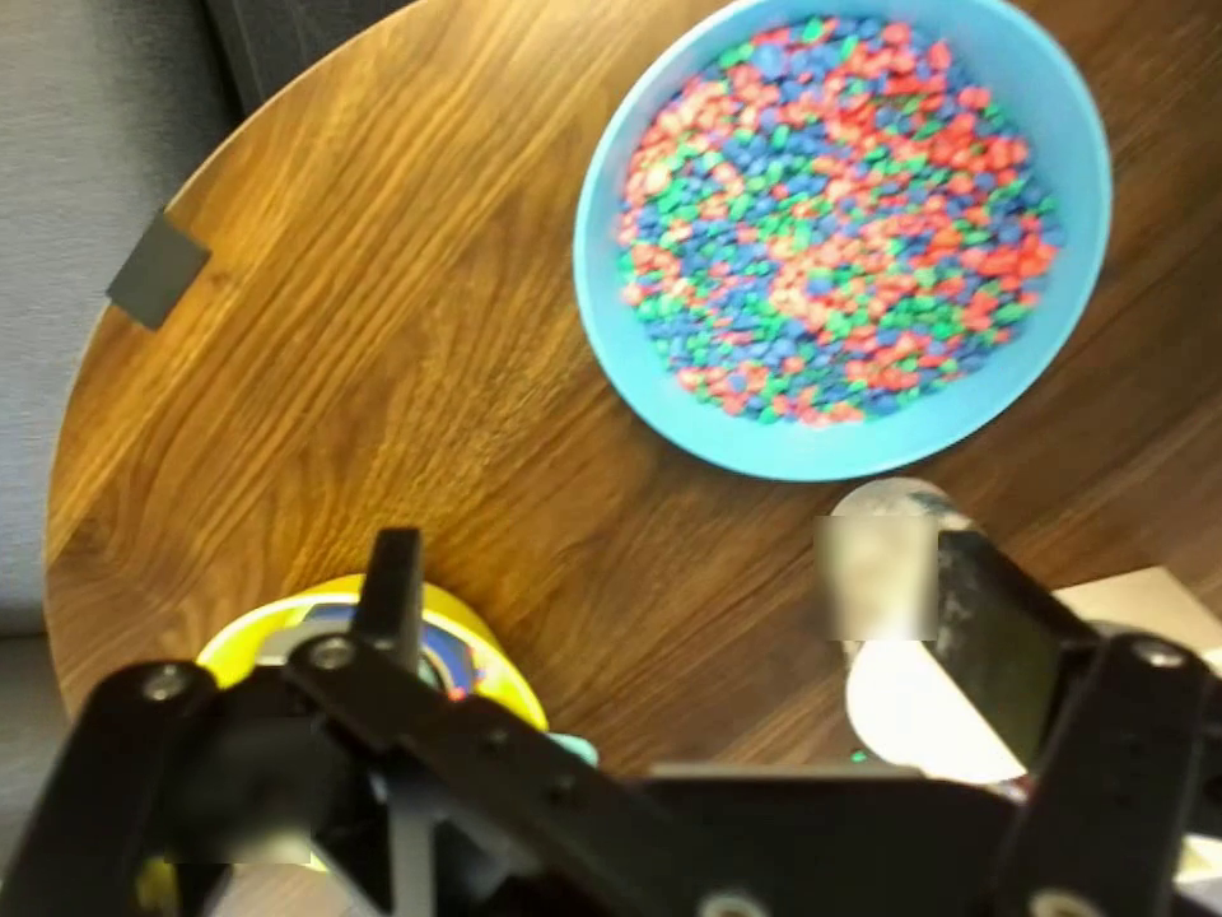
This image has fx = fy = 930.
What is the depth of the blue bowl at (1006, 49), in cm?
31.1
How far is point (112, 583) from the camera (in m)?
0.501
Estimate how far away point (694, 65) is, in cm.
31.8
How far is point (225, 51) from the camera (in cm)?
128.3
